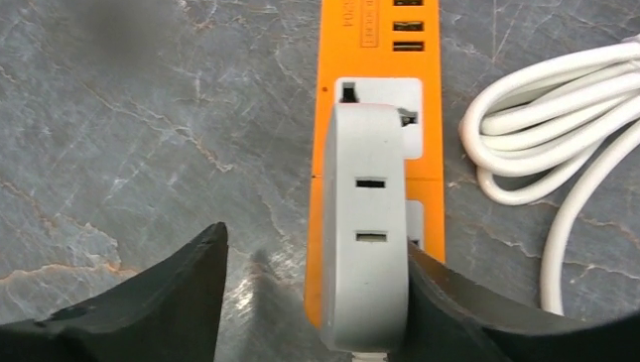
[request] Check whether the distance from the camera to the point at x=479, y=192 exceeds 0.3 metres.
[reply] No
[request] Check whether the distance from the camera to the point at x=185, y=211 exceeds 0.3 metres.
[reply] No
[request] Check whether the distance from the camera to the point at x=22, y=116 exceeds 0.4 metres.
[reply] No
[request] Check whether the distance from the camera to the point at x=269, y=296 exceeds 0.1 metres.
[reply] Yes
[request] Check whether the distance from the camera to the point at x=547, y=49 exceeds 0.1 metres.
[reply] Yes
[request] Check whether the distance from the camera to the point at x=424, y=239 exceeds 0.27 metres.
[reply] No
